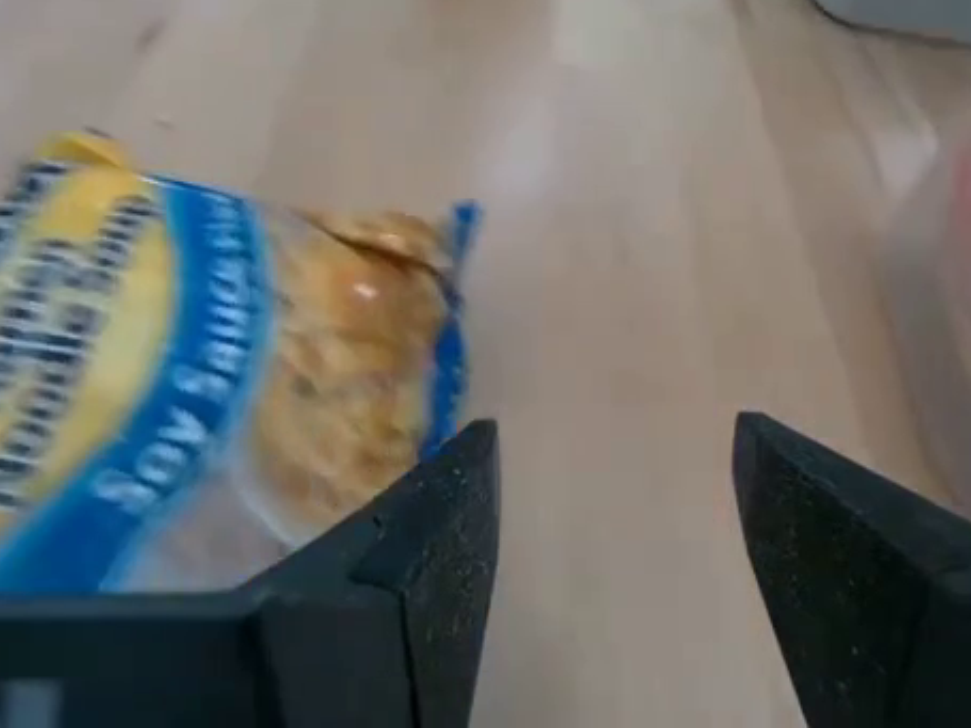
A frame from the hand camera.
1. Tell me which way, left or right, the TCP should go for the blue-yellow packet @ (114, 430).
left
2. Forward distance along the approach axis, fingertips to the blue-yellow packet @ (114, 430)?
approx. 0.013 meters
